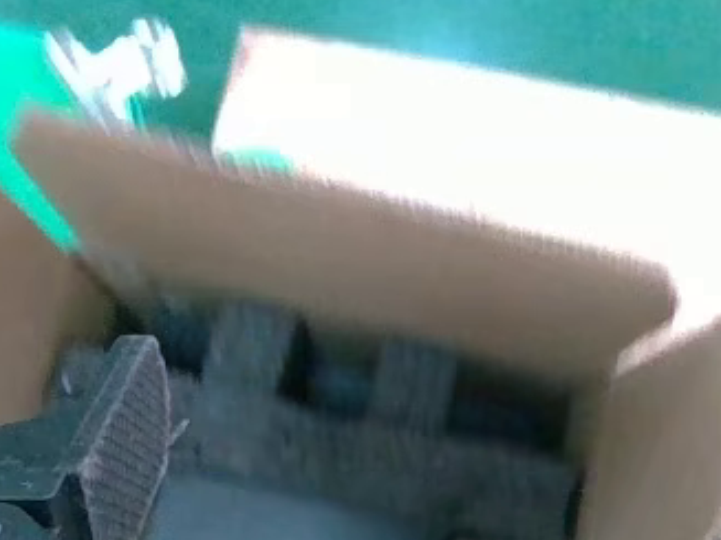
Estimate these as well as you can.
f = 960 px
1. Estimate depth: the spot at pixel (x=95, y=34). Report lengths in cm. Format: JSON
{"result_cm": 51.9}
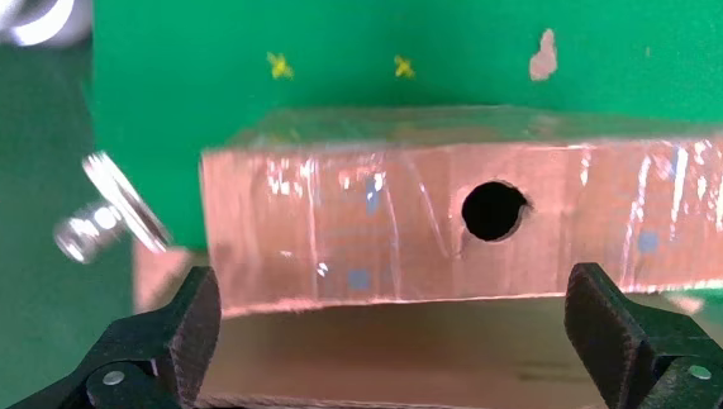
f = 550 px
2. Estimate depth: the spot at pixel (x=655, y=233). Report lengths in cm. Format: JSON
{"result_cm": 18.2}
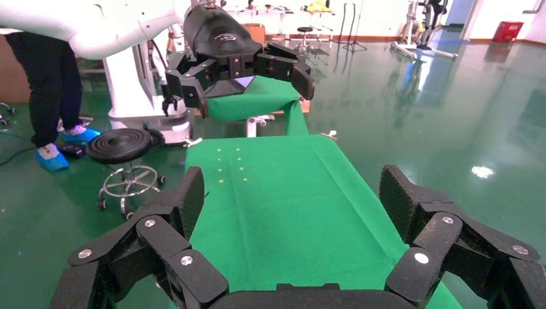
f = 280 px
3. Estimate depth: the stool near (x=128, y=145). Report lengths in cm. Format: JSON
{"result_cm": 132.7}
